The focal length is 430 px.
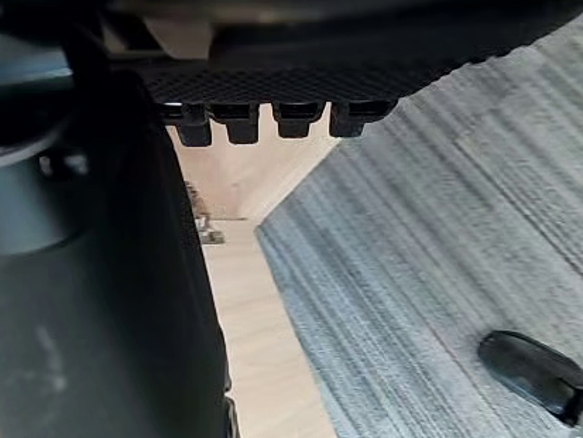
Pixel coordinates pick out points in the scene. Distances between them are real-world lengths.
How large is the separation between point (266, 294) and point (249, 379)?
0.141m

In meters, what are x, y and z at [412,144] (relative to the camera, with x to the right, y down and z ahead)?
(0.168, -0.103, 0.596)

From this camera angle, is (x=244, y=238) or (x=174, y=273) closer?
(x=174, y=273)

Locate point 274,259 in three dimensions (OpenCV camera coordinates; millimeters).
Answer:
(-29, 68, 712)

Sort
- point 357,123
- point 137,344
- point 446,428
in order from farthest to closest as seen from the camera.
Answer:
point 446,428 → point 357,123 → point 137,344

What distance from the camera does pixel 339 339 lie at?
25.53 inches

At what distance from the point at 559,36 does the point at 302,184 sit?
1.234 ft

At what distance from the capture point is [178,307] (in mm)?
65

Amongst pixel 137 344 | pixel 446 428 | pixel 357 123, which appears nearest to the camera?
pixel 137 344

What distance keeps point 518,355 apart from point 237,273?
0.367m

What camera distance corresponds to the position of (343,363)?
0.645m

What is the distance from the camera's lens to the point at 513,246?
0.532m

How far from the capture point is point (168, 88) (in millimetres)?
70

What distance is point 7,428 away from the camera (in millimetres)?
59

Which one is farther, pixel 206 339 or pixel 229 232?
pixel 229 232

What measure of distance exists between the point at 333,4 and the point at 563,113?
561 mm

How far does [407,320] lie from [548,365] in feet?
0.563

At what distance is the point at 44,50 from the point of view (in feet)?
0.158

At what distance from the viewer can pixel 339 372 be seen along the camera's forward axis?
648 millimetres

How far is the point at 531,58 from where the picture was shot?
52.3cm

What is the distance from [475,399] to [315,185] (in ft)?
1.211

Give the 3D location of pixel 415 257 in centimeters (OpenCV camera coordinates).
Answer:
(17.2, 5.4, 59.2)

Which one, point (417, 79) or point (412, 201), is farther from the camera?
point (412, 201)
